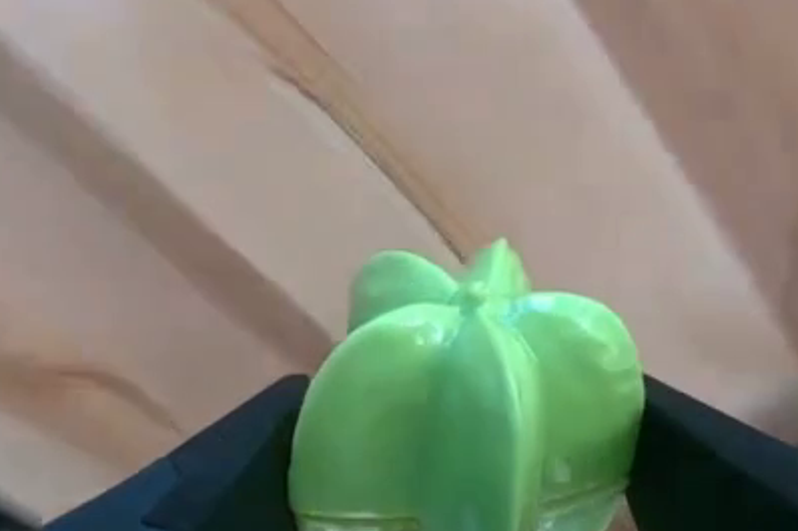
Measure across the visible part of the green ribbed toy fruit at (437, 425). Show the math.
Physical size ≈ 4.8 cm
Opposite edges: (321, 366), (614, 515)
Apparent size = sqrt((614 - 321)^2 + (515 - 366)^2) = 329 px
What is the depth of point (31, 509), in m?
0.165
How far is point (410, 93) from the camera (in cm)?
13.3
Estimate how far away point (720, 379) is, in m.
0.176
